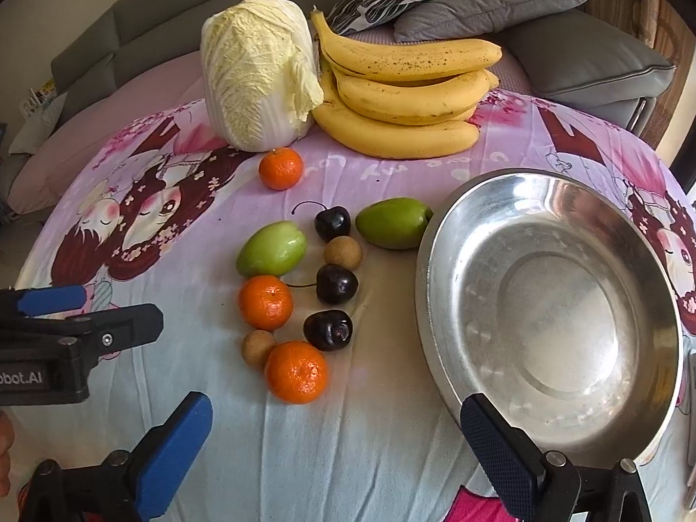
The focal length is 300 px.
With the tangerine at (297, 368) as the goal, is the required motion of the steel bowl at (547, 306) to the left or to the right in the image? Return JSON. Answer: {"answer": "left"}
How should the dark cherry at (329, 328) be displaced, using the camera's left/right, up/down and forward/back directions, so that it sits where the tangerine at (297, 368) is? Report lengths in cm. Count right and down and forward as positive. Return JSON. Answer: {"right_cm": -1.8, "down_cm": 2.2, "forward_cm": -1.3}
For grasp planning: is the width of the tangerine less than 7.6 centimeters? Return JSON. Answer: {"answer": true}
